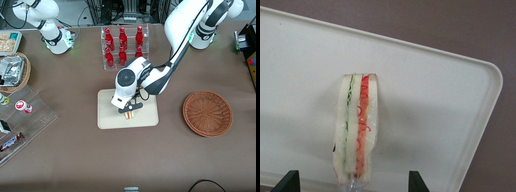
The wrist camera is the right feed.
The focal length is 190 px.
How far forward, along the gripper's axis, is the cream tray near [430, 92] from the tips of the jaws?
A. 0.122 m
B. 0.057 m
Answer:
A
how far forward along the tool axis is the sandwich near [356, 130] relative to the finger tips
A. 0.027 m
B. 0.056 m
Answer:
B
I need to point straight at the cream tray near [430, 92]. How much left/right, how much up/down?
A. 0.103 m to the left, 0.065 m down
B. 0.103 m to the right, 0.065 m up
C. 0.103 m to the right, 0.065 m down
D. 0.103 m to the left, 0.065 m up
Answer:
B
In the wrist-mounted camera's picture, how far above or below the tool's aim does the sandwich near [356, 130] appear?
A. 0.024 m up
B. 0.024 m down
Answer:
A
